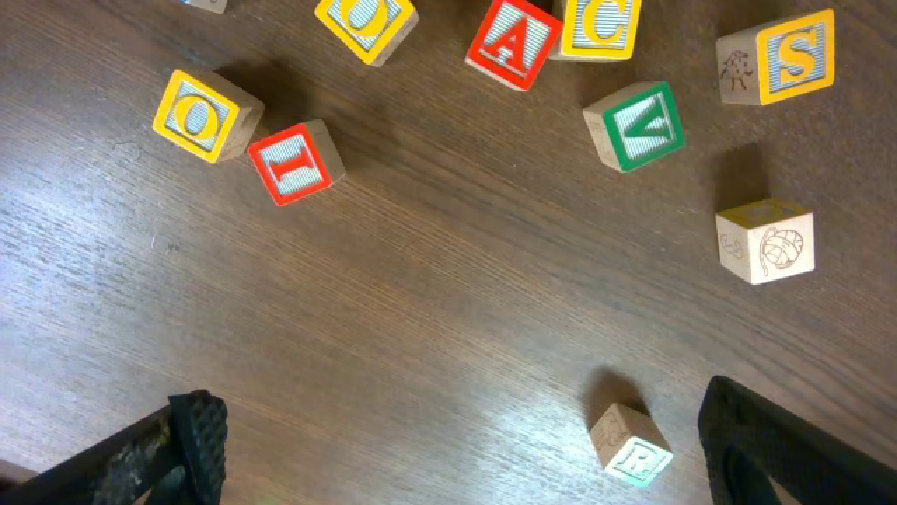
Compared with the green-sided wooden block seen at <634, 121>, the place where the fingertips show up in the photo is lower.
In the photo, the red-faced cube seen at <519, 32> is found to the right of the gripper.
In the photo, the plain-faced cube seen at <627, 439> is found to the right of the gripper.
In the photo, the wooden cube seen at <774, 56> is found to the right of the gripper.
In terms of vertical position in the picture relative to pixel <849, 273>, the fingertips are further down.
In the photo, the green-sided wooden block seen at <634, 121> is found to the right of the gripper.
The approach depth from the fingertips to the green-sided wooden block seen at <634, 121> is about 5.2 inches.
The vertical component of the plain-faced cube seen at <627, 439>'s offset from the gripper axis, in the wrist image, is 5.3 inches down.
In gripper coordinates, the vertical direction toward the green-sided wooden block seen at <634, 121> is up.
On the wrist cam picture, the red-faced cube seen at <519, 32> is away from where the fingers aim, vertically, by 2.8 inches up.
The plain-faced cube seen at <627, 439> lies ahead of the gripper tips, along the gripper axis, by 4.5 inches.
